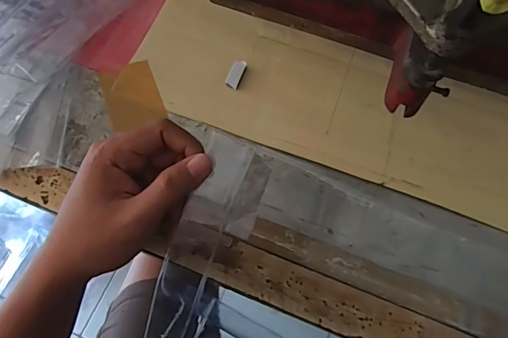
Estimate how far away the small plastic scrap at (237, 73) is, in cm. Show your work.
Edge pixels: (242, 60), (229, 87)
Actual span ≈ 2.8 cm
Apparent span = √((242 - 229)² + (87 - 60)²) = 30 px
Focal length ≈ 410 px
Depth = focal length · actual span / apparent span = 410 · 2.8 / 30 = 38.3 cm
